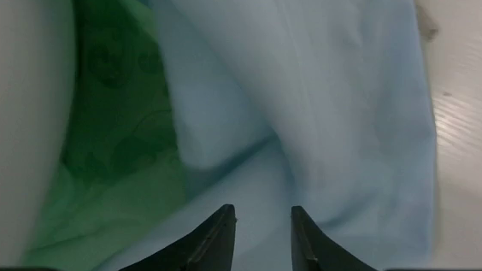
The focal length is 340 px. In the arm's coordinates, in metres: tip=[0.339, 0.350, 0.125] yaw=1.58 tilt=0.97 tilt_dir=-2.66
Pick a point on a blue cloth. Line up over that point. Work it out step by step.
Blue cloth: pixel (295, 69)
Going straight down, the gripper lands at: (323, 198)
Error right in the image ~ -0.006 m
Error up in the image ~ 0.071 m
Image right, in the arm's axes = (cos(yaw), sin(yaw)) = (cos(1.58), sin(1.58)) = (-0.009, 1.000)
Image up, in the arm's axes = (-sin(yaw), cos(yaw)) = (-1.000, -0.009)
Move = error right * image right + error up * image up = -0.006 * (-0.009, 1.000) + 0.071 * (-1.000, -0.009) = (-0.071, -0.007) m
Goal = tip + move = (0.339, 0.350) + (-0.071, -0.007) = (0.268, 0.343) m
Length of the move = sqrt((-0.071)**2 + (-0.007)**2) = 0.071 m
Already lined up (within 0.02 m)? 0.071 >= 0.02, so no
